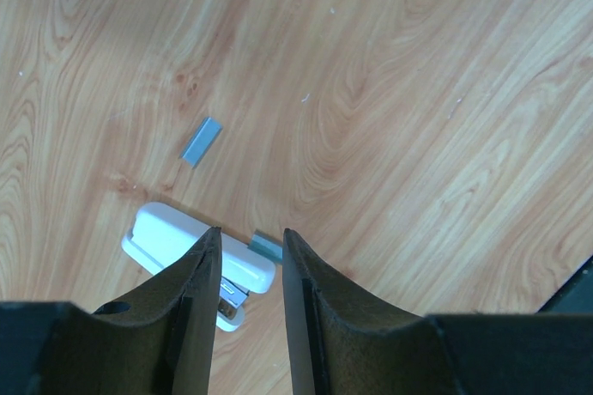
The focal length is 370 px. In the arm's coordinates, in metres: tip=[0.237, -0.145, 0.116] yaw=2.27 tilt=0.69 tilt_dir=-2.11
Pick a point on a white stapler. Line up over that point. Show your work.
White stapler: pixel (166, 232)
Spot straight below the gripper: (292, 181)
Gap right in the picture ≈ -0.079 m
Gap up in the picture ≈ -0.035 m
Picture right, in the arm's axes = (cos(yaw), sin(yaw)) = (cos(2.27), sin(2.27)) = (-0.644, 0.765)
Picture up, in the arm's axes = (-sin(yaw), cos(yaw)) = (-0.765, -0.644)
Move = gap right × picture right + gap up × picture up = -0.079 × (-0.644, 0.765) + (-0.035) × (-0.765, -0.644) = (0.078, -0.038) m
Target = tip + move = (0.237, -0.145) + (0.078, -0.038) = (0.315, -0.183) m
Distance to move = √(0.078² + (-0.038)²) = 0.087 m
Lined up before the move (within 0.02 m)? 0.087 ≥ 0.02, so no
